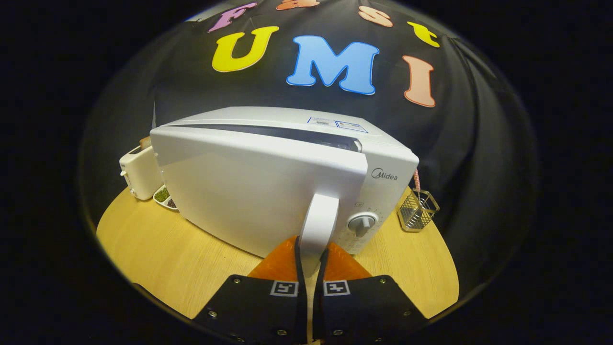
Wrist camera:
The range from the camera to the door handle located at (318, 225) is 10.2 centimeters.
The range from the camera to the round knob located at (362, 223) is 18.3 centimeters.
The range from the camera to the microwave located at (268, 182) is 12.0 centimeters.
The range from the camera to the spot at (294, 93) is 51.4 centimeters.
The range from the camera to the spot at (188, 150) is 12.5 centimeters.
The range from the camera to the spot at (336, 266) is 8.9 centimeters.
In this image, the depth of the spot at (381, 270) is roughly 24.2 centimeters.
